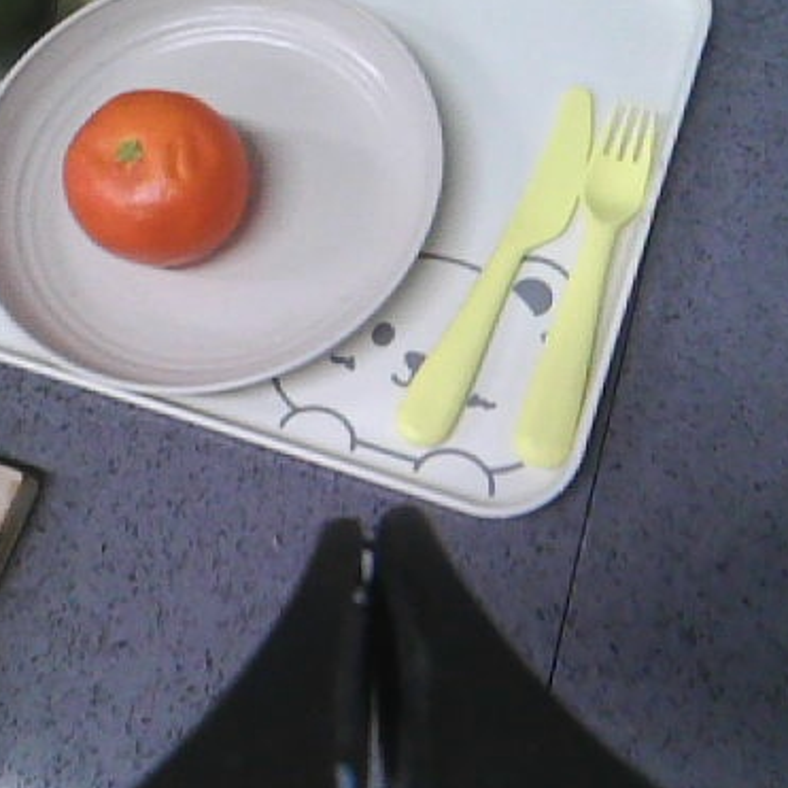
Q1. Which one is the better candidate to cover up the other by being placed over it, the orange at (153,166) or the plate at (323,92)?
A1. the plate

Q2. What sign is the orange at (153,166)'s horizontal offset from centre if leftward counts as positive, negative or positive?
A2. positive

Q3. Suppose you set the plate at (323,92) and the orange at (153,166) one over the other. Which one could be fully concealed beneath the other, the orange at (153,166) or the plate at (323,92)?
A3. the orange

